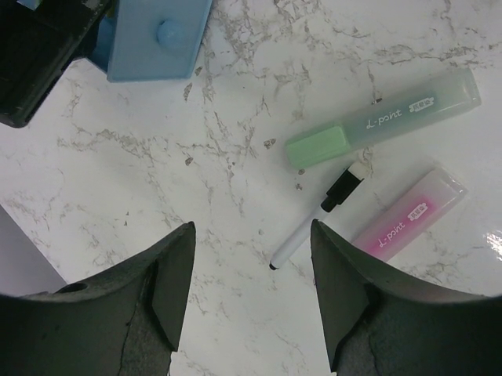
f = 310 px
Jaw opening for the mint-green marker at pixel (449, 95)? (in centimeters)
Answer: approximately 2.3 centimeters
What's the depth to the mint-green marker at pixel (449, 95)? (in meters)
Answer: approximately 0.168 meters
